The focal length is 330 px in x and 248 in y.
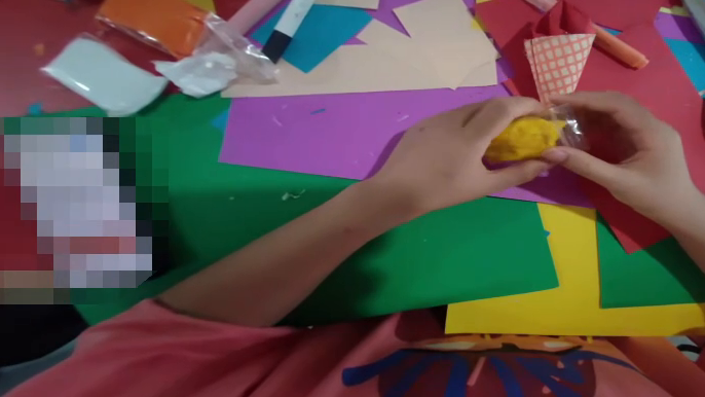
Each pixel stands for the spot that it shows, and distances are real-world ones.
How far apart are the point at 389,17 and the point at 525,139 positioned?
0.559 ft

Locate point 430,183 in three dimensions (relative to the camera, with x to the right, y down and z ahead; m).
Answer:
(0.043, -0.011, 0.191)

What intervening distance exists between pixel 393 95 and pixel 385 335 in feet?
0.809

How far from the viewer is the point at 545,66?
178 mm

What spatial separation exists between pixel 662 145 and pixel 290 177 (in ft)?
0.873

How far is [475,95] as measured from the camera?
22.8 centimetres

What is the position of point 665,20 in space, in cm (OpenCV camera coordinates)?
(22.5, -18.1, 16.3)

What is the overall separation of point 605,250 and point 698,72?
0.669 feet

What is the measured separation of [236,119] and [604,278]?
0.338 metres

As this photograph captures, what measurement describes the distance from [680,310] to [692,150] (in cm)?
18.1

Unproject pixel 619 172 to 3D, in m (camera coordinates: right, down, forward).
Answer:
(0.146, -0.017, 0.147)

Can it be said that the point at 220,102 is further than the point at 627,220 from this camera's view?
Yes

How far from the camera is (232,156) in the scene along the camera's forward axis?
0.313m

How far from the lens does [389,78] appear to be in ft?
0.826

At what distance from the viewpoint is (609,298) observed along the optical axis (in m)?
0.227

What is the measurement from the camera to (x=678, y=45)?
0.531 ft

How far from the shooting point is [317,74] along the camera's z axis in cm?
27.4

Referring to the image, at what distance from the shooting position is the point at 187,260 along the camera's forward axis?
347mm

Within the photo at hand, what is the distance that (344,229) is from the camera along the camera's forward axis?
9.18 inches

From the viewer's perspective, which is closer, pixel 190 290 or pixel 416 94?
pixel 416 94

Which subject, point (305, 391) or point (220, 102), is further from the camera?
point (220, 102)
